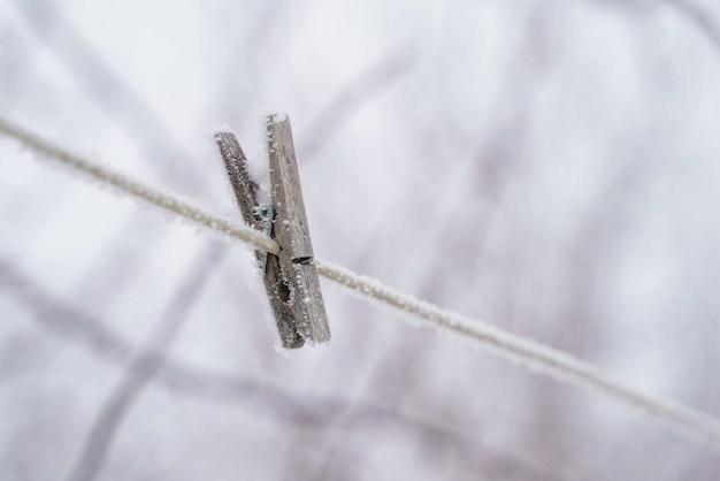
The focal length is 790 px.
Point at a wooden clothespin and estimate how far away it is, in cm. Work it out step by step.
Position in the image: (286, 233)
Edge pixels: (268, 117), (307, 341)
Size in the image = √((307 - 268)² + (341 - 117)²) = 227 px
Actual size ≈ 7.1 cm
Depth = focal length · actual size / size in the image = 790 · 7.1 / 227 = 24.7 cm
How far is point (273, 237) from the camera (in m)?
0.25
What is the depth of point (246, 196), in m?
0.25
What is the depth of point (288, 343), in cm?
26.2
